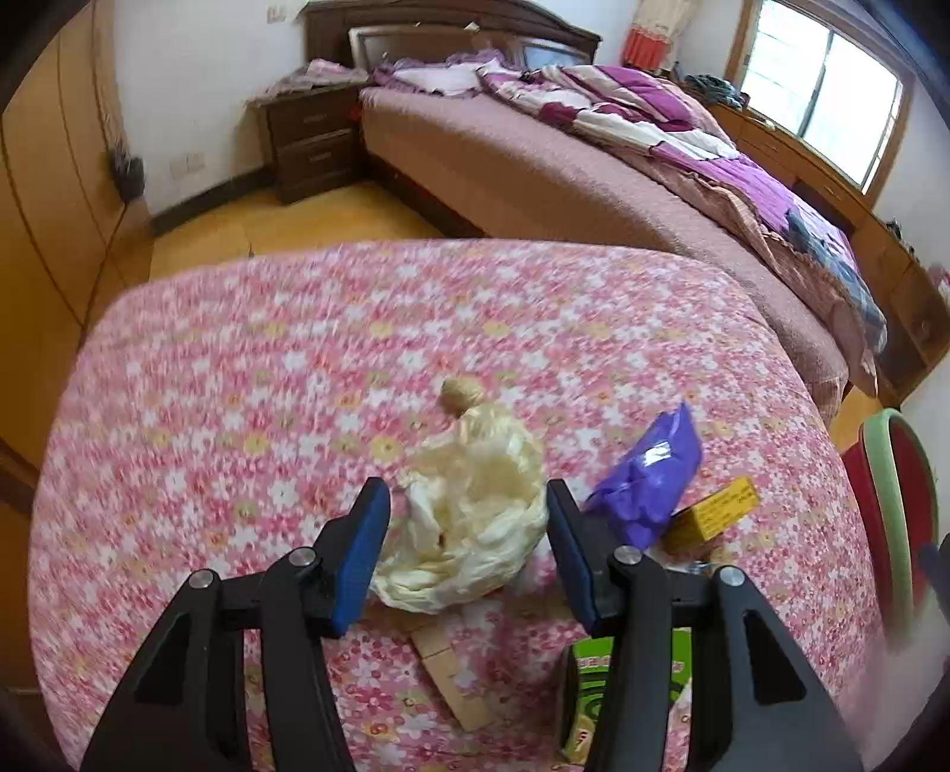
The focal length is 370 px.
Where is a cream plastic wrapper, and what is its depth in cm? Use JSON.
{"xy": [473, 483], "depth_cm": 11.2}
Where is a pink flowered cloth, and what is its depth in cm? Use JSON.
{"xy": [232, 403], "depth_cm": 15.1}
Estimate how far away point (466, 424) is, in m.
0.129
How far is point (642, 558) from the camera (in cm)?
7.3
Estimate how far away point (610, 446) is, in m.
0.159
